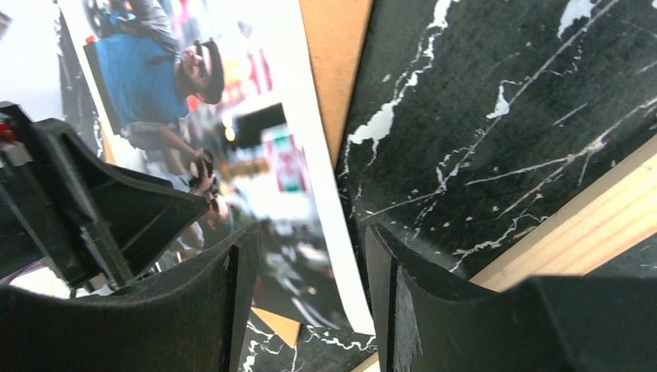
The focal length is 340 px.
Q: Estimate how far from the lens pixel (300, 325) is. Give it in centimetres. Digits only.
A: 23.7
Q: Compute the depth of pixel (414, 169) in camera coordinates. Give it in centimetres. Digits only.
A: 14.7
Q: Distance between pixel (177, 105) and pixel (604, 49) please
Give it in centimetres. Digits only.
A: 24.9
